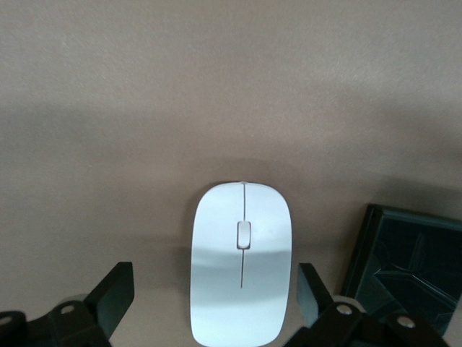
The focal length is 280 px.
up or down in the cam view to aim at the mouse Up.
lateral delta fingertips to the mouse Right by 1.5 cm.
